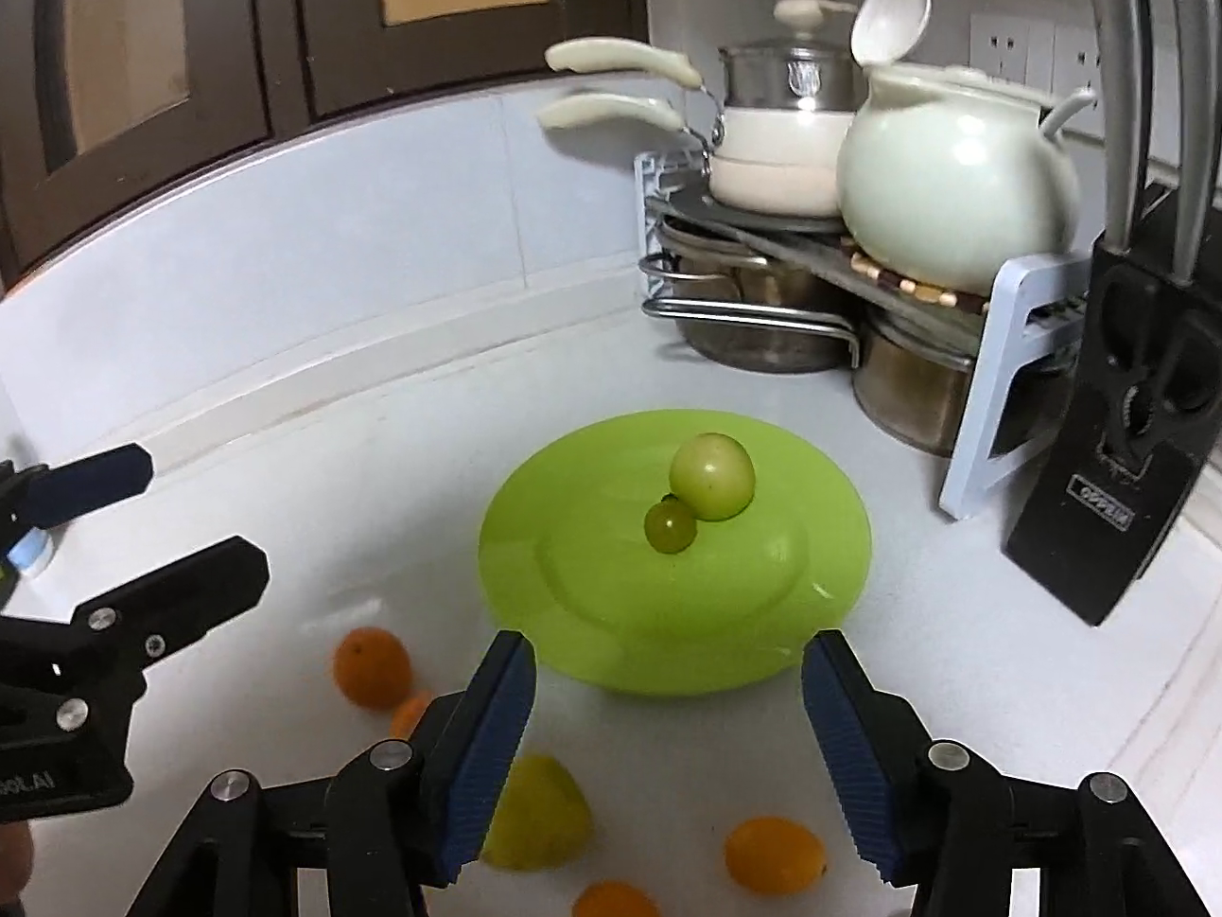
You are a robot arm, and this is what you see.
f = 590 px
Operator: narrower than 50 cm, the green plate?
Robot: Yes.
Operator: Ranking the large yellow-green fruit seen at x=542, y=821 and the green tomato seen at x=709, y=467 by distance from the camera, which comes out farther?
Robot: green tomato
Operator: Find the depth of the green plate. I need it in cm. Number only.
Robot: 29.7
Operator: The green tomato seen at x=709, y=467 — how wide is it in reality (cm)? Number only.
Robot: 5.0
